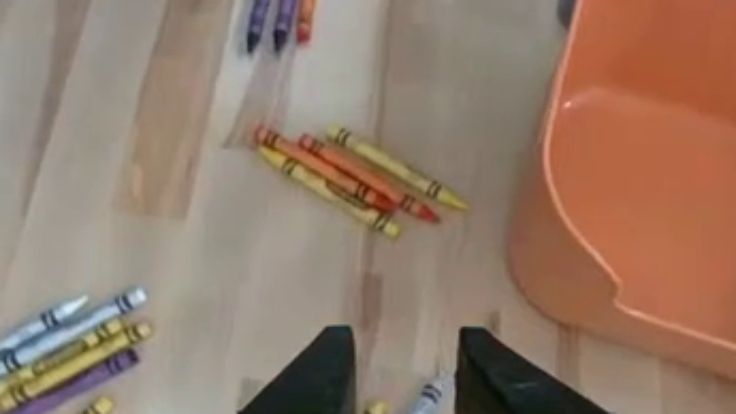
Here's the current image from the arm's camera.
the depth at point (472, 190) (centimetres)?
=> ~40 centimeters
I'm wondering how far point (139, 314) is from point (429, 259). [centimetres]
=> ~16 centimeters
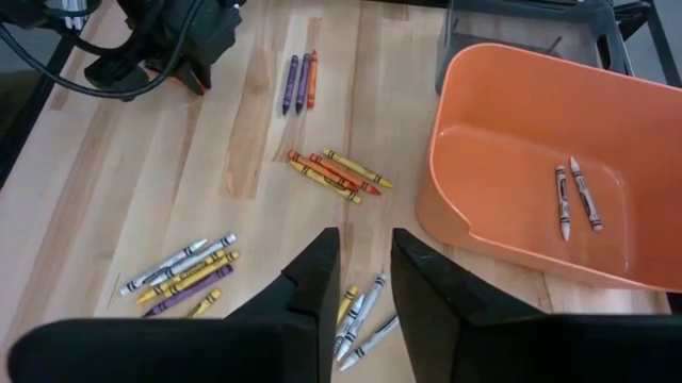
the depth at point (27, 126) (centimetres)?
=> ~40 centimeters
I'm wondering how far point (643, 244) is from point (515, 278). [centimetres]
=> ~14 centimeters
